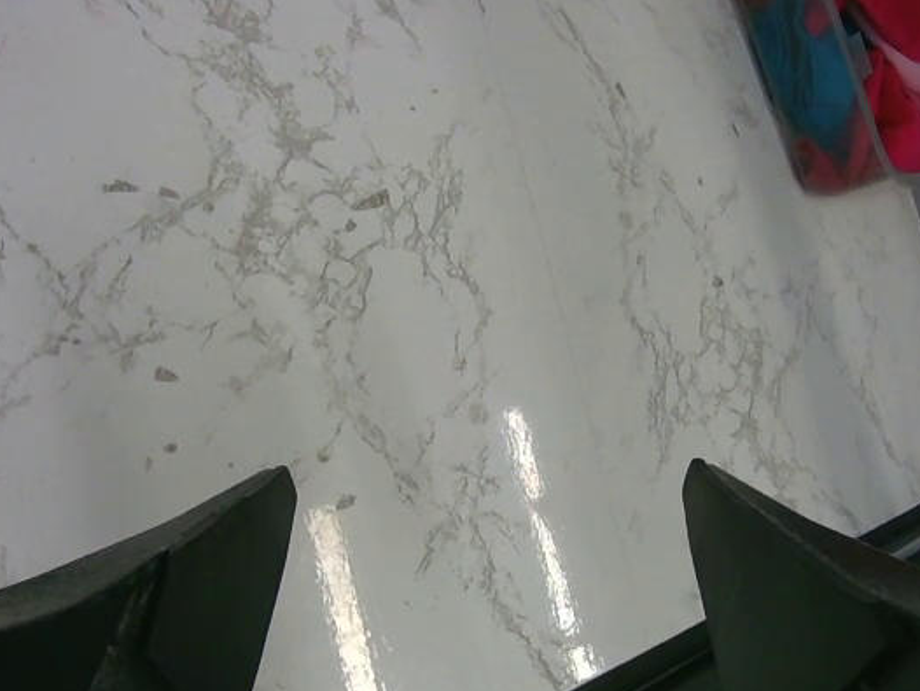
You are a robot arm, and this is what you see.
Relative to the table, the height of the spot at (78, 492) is 0.0 cm.
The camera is 33.9 cm above the table.
